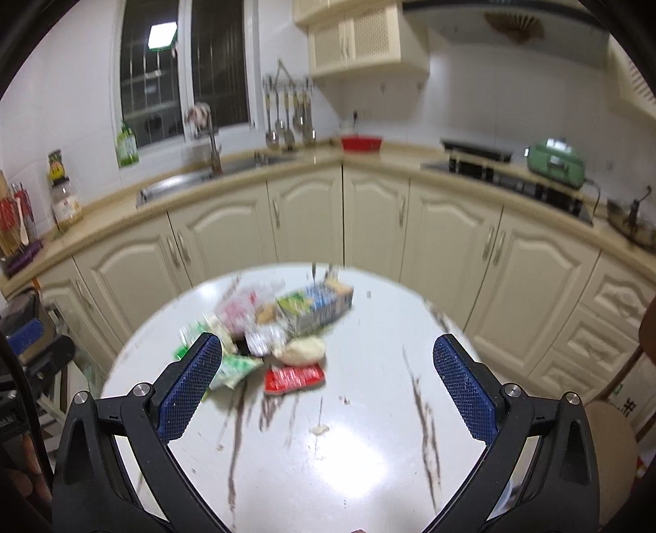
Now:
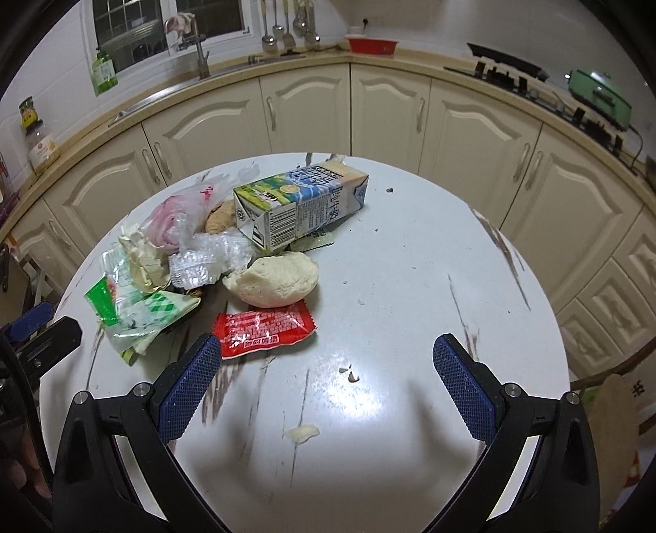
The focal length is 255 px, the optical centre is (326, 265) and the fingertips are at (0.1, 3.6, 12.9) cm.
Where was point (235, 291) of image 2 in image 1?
[280, 357]
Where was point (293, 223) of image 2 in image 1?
[311, 321]
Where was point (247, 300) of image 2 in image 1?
[287, 362]
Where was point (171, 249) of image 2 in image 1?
[238, 332]
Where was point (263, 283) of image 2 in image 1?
[297, 353]
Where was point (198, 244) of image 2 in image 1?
[259, 331]
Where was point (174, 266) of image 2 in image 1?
[249, 342]
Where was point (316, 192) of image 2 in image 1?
[323, 303]
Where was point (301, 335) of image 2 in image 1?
[317, 380]
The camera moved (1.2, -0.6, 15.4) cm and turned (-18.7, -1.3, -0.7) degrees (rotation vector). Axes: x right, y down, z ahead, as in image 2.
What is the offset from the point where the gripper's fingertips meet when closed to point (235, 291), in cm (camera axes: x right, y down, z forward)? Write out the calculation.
Same point in image 1: (280, 357)
Lens distortion: small
With the camera's turn undone = (280, 357) rotated by (18.7, 1.3, 0.7) degrees = (288, 269)
Shift in x = 288 − 235 = 53 px
Pixels from centre = 288 − 326 = -38 px
Depth = (focal length × move right − pixels from centre × move ahead) ÷ shift = (255 × 1.2 − (-38) × 15.4) ÷ 53 = (306 − (-585.2)) ÷ 53 = 891.2 ÷ 53 = 16.8 cm
Right of the camera ≈ -6.3 cm
Down from the camera ≈ 1.8 cm
From the fingertips = (right, down, depth) − fingertips = (-6.3, 1.8, 16.8) − (0.1, 3.6, 12.9) = (-6.4, -1.8, 3.9) cm
Between the fingers? no
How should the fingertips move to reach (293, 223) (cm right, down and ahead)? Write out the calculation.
Same point in image 1: (311, 321)
Lens distortion: small
With the camera's turn undone = (311, 321) rotated by (18.7, 1.3, 0.7) degrees = (317, 237)
Shift in x = 317 − 293 = 24 px
Pixels from centre = 317 − 326 = -9 px
Depth = (focal length × move right − pixels from centre × move ahead) ÷ shift = (255 × 1.2 − (-9) × 15.4) ÷ 24 = (306 − (-138.6)) ÷ 24 = 444.6 ÷ 24 = 18.5 cm
Right of the camera = (x − centre x) × depth ÷ focal length = (293 − 326) × 18.5 ÷ 255 = -2.4 cm
Down from the camera = (y − centre y) × depth ÷ focal length = (223 − 265) × 18.5 ÷ 255 = -3.0 cm
From the fingertips = (right, down, depth) − fingertips = (-2.4, -3.0, 18.5) − (0.1, 3.6, 12.9) = (-2.5, -6.6, 5.6) cm
Between the fingers? no
